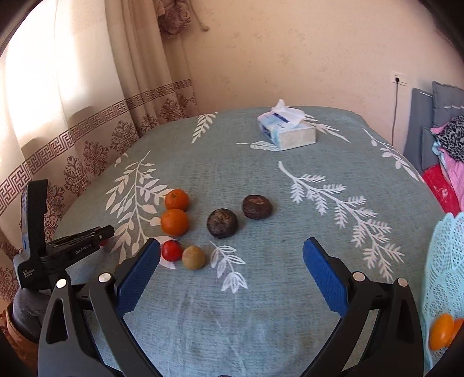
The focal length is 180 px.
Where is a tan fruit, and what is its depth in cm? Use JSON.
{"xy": [193, 257], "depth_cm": 18.5}
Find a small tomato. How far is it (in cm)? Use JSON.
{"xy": [171, 250], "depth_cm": 20.0}
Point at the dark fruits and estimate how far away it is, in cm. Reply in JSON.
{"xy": [222, 223], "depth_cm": 21.8}
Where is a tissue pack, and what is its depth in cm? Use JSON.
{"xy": [286, 130], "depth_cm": 33.0}
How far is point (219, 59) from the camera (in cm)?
91.5
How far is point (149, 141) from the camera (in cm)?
53.7
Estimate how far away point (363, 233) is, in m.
0.178
